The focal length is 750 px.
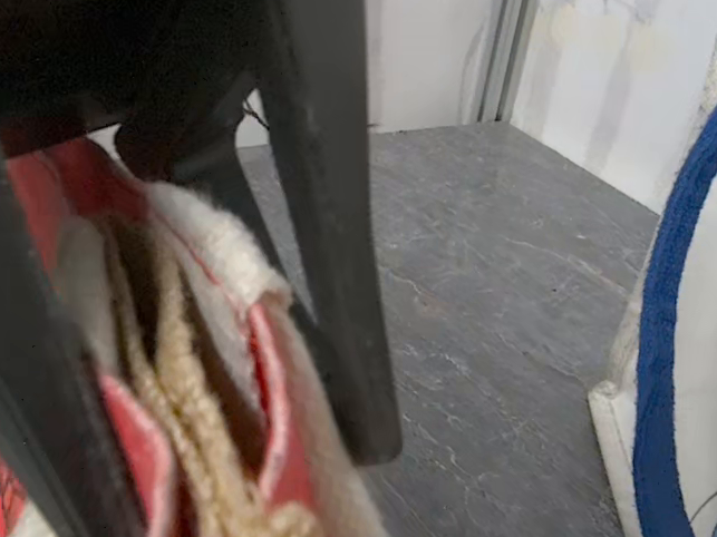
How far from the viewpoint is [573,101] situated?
0.828 metres

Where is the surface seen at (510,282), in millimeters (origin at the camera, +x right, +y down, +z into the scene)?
(105, 10, 599)

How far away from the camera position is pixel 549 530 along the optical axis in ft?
1.311

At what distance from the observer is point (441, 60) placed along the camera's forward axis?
864 millimetres

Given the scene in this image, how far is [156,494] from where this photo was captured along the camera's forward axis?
84 millimetres

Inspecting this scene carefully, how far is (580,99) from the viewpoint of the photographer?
821 millimetres

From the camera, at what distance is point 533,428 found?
0.461 m

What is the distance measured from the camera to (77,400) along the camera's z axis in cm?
8.3

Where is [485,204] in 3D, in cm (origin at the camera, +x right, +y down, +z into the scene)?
(10.2, -5.3, 70.4)

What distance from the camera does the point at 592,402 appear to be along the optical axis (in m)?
0.487

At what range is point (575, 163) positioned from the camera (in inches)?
31.84
